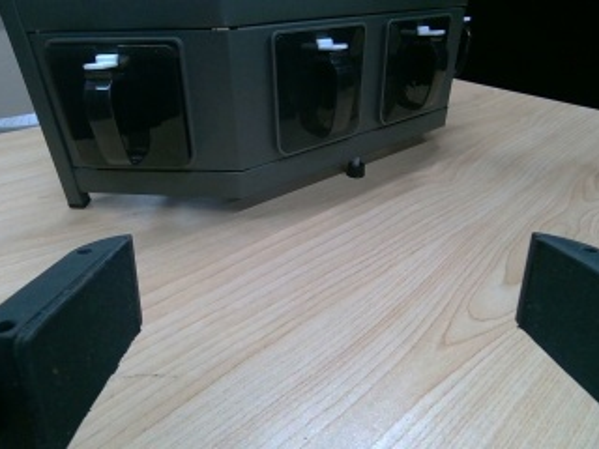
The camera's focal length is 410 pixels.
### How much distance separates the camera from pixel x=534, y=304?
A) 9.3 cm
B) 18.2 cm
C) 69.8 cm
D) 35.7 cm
A

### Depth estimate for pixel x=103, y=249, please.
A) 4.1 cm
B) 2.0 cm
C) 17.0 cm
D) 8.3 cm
D

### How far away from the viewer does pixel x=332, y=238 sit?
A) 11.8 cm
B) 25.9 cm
B

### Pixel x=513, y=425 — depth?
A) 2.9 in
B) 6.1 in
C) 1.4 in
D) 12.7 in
B

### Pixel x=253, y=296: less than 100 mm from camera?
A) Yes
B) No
B

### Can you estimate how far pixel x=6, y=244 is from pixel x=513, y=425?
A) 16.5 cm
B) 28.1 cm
B

